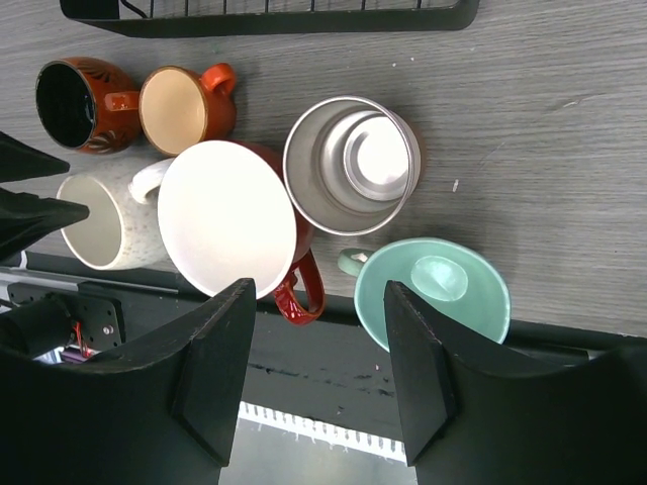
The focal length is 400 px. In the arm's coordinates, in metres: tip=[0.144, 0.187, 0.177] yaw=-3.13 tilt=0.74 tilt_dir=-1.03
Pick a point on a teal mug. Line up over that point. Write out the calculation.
Teal mug: pixel (450, 275)
Spot straight below the gripper: (414, 216)
Error right in the image ≈ 0.030 m
Error up in the image ≈ -0.040 m
Image right, in the arm's axes = (cos(yaw), sin(yaw)) = (cos(-3.13), sin(-3.13)) = (-1.000, -0.012)
Image up, in the arm's axes = (-sin(yaw), cos(yaw)) = (0.012, -1.000)
Move = error right × image right + error up × image up = 0.030 × (-1.000, -0.012) + (-0.040) × (0.012, -1.000) = (-0.030, 0.040) m
Goal = tip + move = (0.144, 0.187) + (-0.030, 0.040) = (0.114, 0.227) m
Distance to move = √((-0.030)² + 0.040²) = 0.050 m
Already lined up (within 0.02 m)? 0.050 ≥ 0.02, so no
